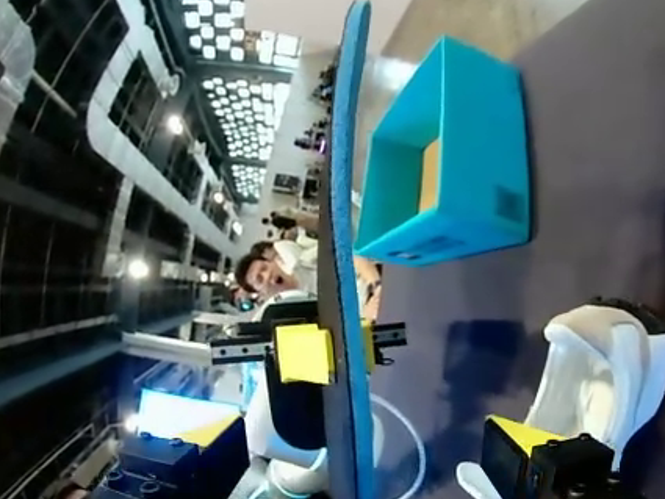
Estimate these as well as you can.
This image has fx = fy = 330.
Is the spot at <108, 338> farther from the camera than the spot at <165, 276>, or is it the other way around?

The spot at <165, 276>, by depth.

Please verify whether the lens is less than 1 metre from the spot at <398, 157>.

yep

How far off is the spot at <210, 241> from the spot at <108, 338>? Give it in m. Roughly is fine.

Looks like 3.6 metres.

